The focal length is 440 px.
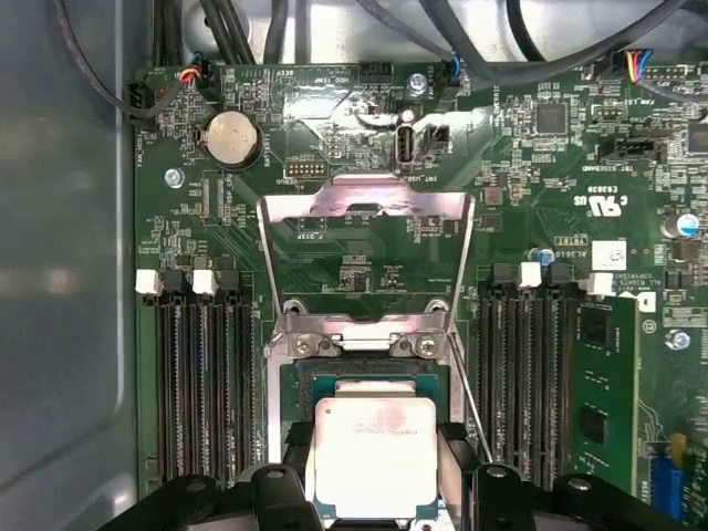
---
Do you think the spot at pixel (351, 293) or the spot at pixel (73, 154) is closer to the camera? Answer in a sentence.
Of the spot at pixel (351, 293) and the spot at pixel (73, 154), the camera is closer to the spot at pixel (73, 154).

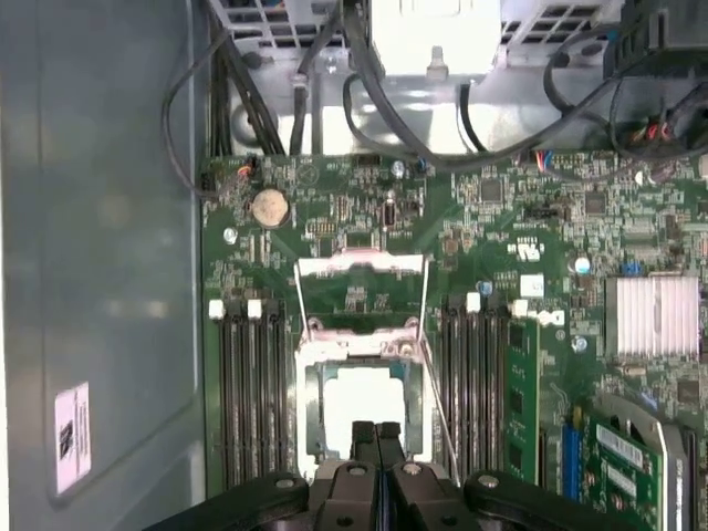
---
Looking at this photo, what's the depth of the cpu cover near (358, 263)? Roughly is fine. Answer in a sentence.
The range from the camera to the cpu cover near (358, 263) is 244 millimetres.

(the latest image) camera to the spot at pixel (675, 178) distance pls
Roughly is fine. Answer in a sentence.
Seen from the camera, the spot at pixel (675, 178) lies at a depth of 242 millimetres.

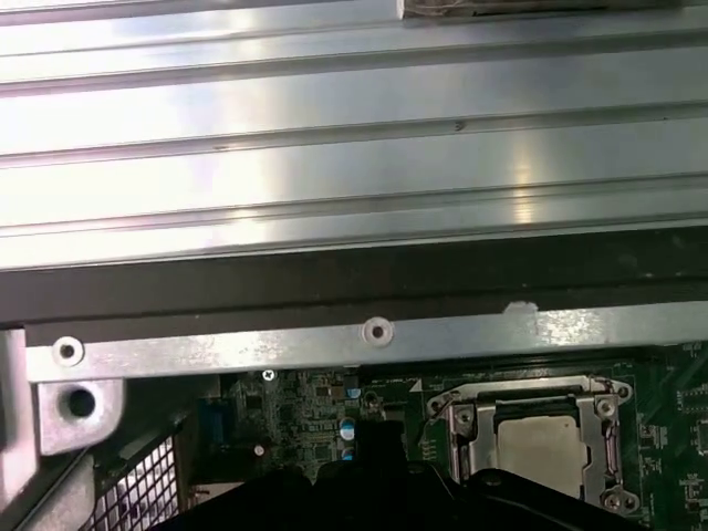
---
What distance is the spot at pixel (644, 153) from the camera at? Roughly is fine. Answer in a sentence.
From the lens, the spot at pixel (644, 153) is about 244 millimetres away.

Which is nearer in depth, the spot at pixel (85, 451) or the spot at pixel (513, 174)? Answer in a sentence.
In the depth comparison of the spot at pixel (85, 451) and the spot at pixel (513, 174), the closer one is the spot at pixel (85, 451).

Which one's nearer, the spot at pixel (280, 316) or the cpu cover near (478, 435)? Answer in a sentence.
Of the two, the spot at pixel (280, 316) and the cpu cover near (478, 435), the one nearest the camera is the spot at pixel (280, 316).

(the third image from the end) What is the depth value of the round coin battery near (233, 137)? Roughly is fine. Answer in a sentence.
From the lens, the round coin battery near (233, 137) is about 165 millimetres away.

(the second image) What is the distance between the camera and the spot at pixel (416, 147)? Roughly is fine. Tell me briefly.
The depth of the spot at pixel (416, 147) is 207 millimetres.

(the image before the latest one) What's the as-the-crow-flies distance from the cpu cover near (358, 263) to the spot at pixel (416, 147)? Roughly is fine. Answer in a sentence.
From the cpu cover near (358, 263) to the spot at pixel (416, 147) it is 71 millimetres.

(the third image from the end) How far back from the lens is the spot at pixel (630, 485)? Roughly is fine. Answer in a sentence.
The image puts the spot at pixel (630, 485) at a depth of 137 millimetres.

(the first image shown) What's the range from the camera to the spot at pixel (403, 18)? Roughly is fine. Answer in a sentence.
The distance between the lens and the spot at pixel (403, 18) is 183 millimetres.

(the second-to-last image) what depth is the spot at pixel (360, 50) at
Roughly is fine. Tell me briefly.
The spot at pixel (360, 50) sits 173 millimetres from the camera.

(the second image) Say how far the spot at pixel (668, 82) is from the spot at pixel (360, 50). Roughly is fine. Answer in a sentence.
The distance of the spot at pixel (668, 82) from the spot at pixel (360, 50) is about 180 millimetres.

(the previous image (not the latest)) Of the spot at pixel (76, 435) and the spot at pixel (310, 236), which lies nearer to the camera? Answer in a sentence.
Of the spot at pixel (76, 435) and the spot at pixel (310, 236), the camera is closer to the spot at pixel (76, 435).

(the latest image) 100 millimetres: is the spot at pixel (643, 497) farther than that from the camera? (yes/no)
yes

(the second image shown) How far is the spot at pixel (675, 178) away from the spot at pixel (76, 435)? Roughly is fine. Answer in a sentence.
The spot at pixel (675, 178) and the spot at pixel (76, 435) sit about 306 millimetres from each other.

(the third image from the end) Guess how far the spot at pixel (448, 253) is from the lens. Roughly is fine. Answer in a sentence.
Looking through the camera, the spot at pixel (448, 253) is about 170 millimetres away.

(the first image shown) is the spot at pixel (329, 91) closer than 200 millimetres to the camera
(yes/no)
yes

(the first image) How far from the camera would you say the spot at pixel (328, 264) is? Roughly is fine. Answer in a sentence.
The spot at pixel (328, 264) appears at a camera distance of 170 millimetres.

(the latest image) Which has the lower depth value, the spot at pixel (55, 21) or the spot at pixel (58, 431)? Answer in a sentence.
Out of the spot at pixel (55, 21) and the spot at pixel (58, 431), closest to the camera is the spot at pixel (58, 431).

